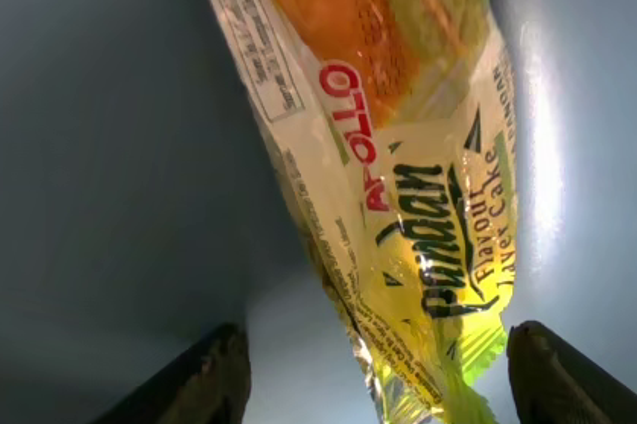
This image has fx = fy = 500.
- What is the projected distance from the fingertips to the snack wrapper at [307, 31] along the approach direction? Round it.
- 1 cm
- If I wanted my jaws lined up with the snack wrapper at [307, 31], how far would I slide sideways? Round it.
- Left: 1 cm
- For alignment with the snack wrapper at [307, 31], how much vertical motion in the tool frame does the gripper need? Round it.
- Up: 6 cm
